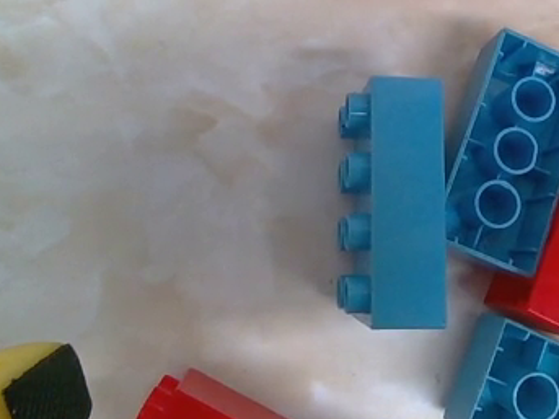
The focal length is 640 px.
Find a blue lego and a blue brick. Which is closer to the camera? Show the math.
Blue lego: pixel (527, 103), depth ~ 18.8 cm
Blue brick: pixel (391, 172), depth ~ 16.1 cm
Depths: 16.1 < 18.8
Closer to the camera: blue brick
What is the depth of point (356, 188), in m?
0.171
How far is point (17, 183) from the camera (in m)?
0.176
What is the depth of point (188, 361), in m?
0.176
